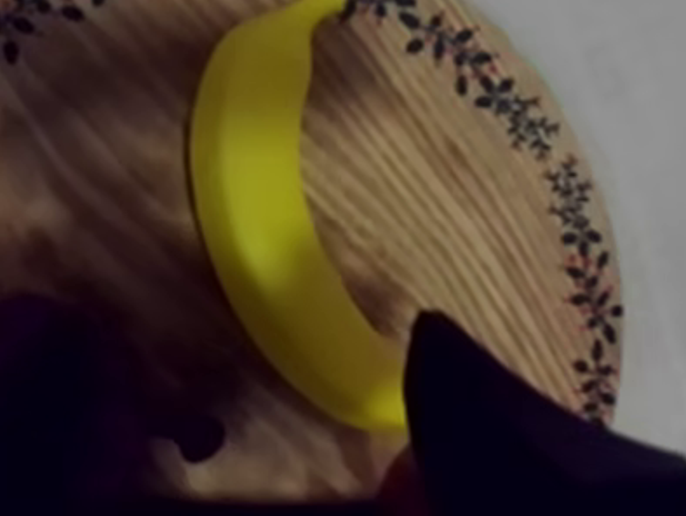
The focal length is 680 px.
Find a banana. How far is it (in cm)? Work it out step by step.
Pixel: (303, 323)
Edges: (256, 18), (317, 404)
Size in the image = sqrt((317 - 256)**2 + (404 - 18)**2) = 391 px
True size ~ 11.7 cm
Depth = focal length * true size / size in the image = 680 * 11.7 / 391 = 20.3 cm
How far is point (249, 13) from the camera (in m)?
0.217
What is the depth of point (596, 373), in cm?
24.0
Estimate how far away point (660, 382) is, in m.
0.266
